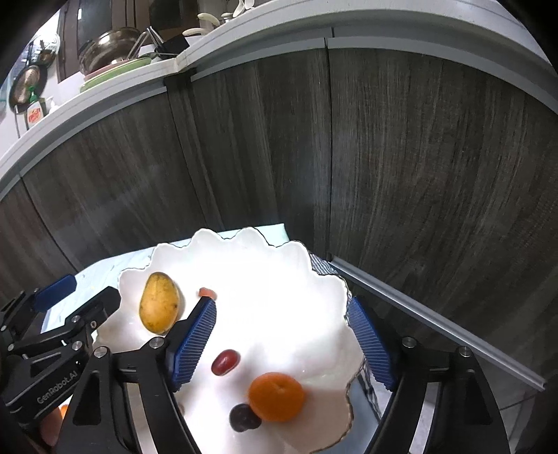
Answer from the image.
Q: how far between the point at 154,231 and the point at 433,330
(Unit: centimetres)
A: 64.6 cm
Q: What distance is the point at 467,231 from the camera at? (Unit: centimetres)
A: 16.3 cm
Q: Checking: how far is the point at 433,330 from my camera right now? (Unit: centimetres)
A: 26.2 cm
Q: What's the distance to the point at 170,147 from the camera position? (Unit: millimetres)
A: 430 mm
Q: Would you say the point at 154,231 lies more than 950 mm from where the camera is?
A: No
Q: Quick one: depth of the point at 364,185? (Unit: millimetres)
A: 238 mm
